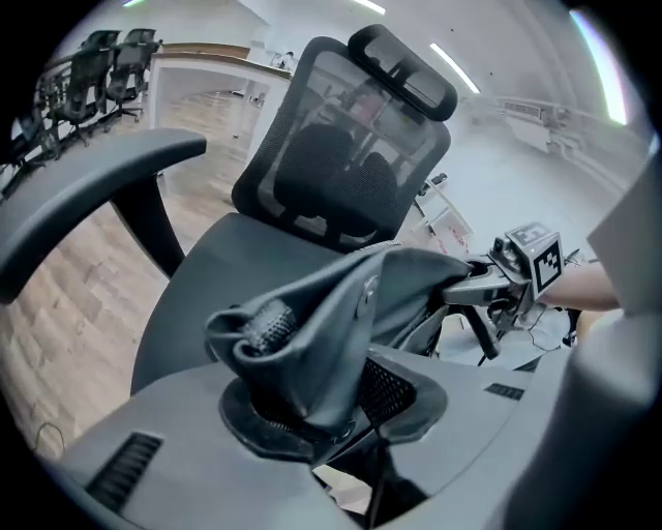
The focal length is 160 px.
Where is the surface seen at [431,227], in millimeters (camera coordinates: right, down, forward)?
(2306, -824, 3183)

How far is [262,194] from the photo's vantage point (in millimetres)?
347

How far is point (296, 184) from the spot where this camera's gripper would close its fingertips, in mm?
356

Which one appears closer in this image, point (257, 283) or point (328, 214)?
point (257, 283)

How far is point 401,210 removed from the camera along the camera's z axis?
447mm

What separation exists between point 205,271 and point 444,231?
3055mm

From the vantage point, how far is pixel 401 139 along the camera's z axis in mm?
352

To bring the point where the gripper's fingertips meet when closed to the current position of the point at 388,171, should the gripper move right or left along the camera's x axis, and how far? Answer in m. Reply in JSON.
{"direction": "right", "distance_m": 0.152}

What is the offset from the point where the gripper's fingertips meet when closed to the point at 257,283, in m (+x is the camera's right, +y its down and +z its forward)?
(-0.140, -0.018, 0.149)

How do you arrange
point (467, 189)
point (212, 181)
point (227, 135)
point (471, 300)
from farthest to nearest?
point (467, 189)
point (227, 135)
point (212, 181)
point (471, 300)

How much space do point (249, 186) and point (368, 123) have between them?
343mm

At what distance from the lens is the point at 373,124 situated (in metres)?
0.322

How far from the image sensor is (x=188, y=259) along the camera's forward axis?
0.203 meters

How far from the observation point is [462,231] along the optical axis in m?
2.417

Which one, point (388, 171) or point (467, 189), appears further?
point (467, 189)

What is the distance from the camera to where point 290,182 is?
34.5cm

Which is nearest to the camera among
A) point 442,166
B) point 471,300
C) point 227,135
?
point 471,300

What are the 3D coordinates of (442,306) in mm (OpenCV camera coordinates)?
(135, 54, 164)

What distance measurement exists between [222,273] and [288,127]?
33.8 cm

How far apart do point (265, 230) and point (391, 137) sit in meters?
0.422

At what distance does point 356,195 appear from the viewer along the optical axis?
400mm

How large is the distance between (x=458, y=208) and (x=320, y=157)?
3.717 meters

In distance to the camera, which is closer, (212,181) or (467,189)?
(212,181)

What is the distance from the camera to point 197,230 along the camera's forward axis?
66.4cm

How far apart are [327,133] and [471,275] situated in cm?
41.4

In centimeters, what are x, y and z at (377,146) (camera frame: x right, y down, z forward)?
(12.1, -31.2, 35.1)
